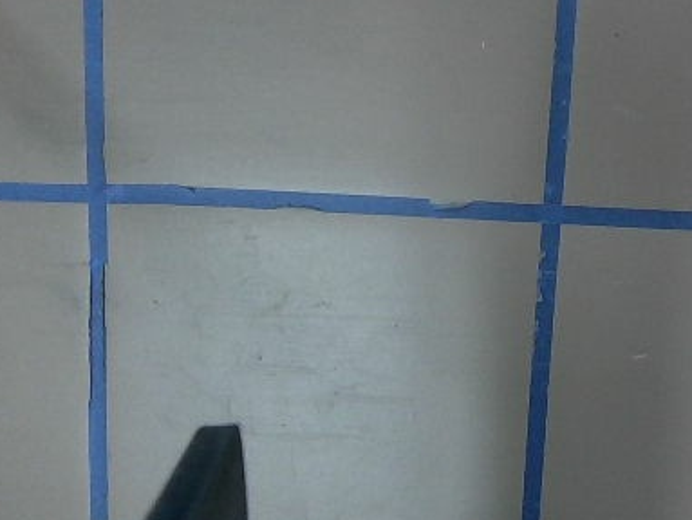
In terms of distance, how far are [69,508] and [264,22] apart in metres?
0.285

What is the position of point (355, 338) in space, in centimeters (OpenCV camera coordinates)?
(0.5, 4.1, 44.8)

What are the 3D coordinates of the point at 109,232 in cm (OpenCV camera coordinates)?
(-12.3, -1.5, 45.6)

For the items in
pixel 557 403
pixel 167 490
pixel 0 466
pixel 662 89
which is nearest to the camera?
pixel 167 490

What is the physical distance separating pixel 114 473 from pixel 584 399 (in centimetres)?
25.7

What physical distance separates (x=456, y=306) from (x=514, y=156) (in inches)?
3.27

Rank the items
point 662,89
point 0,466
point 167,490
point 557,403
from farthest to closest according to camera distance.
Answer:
1. point 0,466
2. point 557,403
3. point 662,89
4. point 167,490

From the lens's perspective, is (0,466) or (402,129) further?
(0,466)

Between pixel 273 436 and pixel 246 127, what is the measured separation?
0.541ft

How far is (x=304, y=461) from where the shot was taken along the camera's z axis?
1.520ft

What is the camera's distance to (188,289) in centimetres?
45.6

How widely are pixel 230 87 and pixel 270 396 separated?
163mm

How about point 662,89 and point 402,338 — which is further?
point 402,338

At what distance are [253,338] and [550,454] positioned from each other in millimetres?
169

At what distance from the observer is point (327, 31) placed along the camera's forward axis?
16.65 inches

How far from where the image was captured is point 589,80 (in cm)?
40.8

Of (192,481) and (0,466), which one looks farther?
(0,466)

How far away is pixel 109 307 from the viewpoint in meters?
0.464

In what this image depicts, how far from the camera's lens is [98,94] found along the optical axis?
1.459 ft

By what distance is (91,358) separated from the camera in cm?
47.0

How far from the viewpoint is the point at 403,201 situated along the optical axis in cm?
43.2

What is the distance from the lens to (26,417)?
18.93 inches

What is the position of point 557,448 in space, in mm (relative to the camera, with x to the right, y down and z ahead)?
(112, 100, 443)
